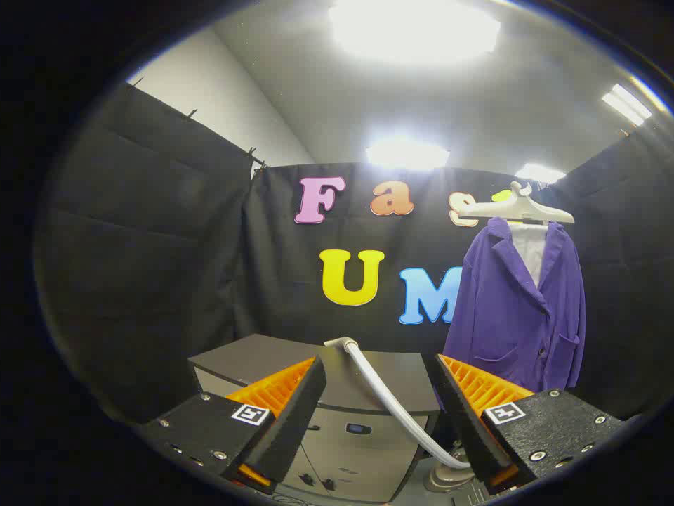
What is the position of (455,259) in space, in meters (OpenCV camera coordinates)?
(0.586, 0.035, 1.040)

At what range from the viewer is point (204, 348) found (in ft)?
2.72

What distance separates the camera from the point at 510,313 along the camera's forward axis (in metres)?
0.43

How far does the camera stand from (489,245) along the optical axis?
19.42 inches

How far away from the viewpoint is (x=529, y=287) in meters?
0.41

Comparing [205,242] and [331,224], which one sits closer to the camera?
[205,242]

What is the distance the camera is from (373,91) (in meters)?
1.74

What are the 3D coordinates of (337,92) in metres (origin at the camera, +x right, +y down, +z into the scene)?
(-0.099, -1.841, 1.769)

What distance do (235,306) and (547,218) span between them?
1.34 metres

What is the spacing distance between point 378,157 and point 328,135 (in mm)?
967

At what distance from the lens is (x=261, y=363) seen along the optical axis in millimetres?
465

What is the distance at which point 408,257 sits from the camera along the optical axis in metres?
1.10

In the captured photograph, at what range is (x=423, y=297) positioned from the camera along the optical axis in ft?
3.39

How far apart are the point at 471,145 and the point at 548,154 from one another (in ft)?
4.53

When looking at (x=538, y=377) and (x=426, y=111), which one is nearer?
(x=538, y=377)

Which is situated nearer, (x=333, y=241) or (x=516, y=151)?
(x=333, y=241)

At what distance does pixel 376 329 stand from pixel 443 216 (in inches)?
29.62
